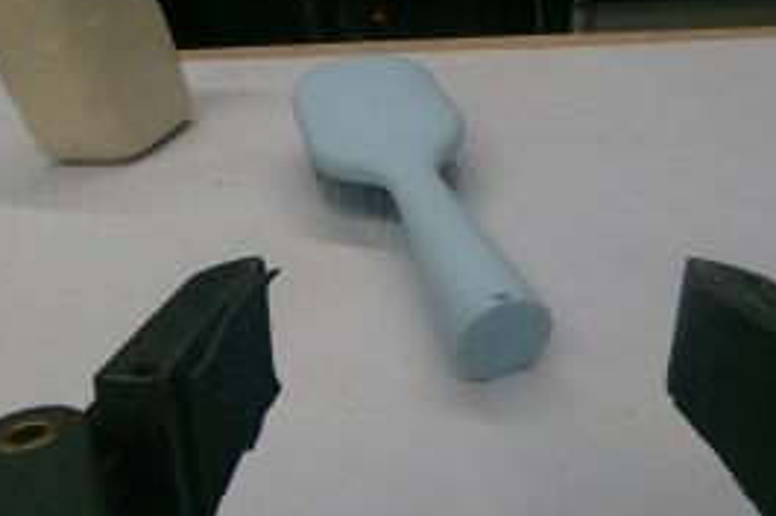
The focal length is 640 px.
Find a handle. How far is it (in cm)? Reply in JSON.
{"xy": [493, 309], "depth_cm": 17.5}
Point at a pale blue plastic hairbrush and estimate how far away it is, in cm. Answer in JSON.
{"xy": [382, 121], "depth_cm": 27.4}
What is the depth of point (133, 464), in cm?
7.0
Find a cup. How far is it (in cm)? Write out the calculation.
Position in the image: (62, 10)
Endpoints: (4, 84), (166, 24)
Size in the image = √((166 - 4)² + (84 - 24)²) = 173 px
Actual size ≈ 9.6 cm
Depth = focal length × actual size / size in the image = 640 × 9.6 / 173 = 35.5 cm
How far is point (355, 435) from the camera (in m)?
0.19
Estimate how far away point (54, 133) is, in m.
0.37
